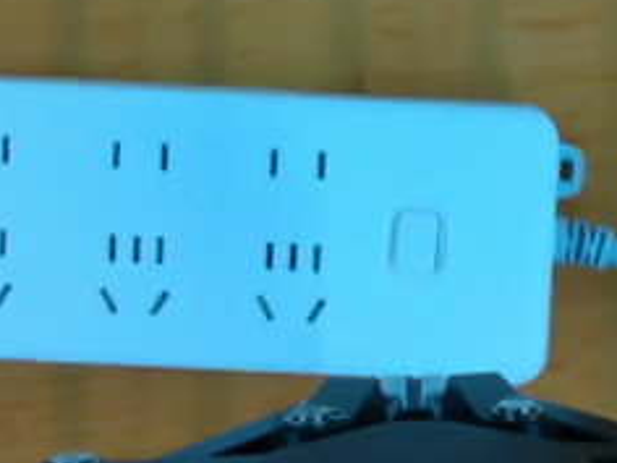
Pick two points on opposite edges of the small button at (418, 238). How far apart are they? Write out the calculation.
Physical span ≈ 1.8 cm
Endpoints: (418, 207), (418, 275)
Span in the image = 275 − 207 = 68 px
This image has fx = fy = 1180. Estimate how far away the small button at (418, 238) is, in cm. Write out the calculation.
Depth = focal length × physical span ÷ span in the image = 1180 × 1.8 ÷ 68 = 31.2 cm
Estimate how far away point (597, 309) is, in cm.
33.9
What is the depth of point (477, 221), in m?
0.31
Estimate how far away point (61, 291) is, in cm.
31.2
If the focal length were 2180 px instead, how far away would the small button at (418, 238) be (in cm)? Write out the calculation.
Depth = focal length × physical span ÷ span in the image = 2180 × 1.8 ÷ 68 = 57.7 cm
